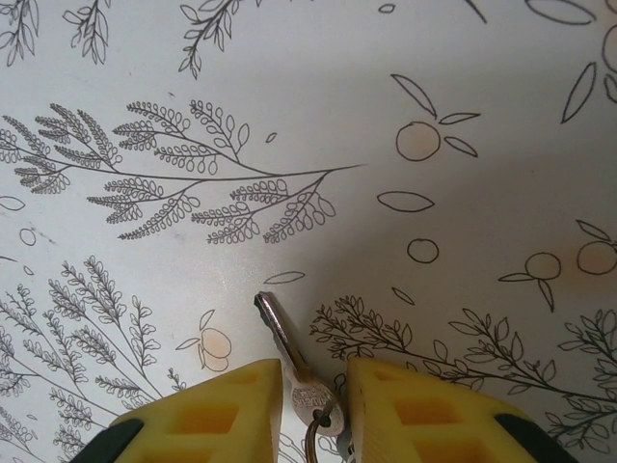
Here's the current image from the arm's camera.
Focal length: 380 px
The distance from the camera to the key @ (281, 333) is 95mm.
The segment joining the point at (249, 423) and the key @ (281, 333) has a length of 33mm.
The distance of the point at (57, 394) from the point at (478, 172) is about 150mm.
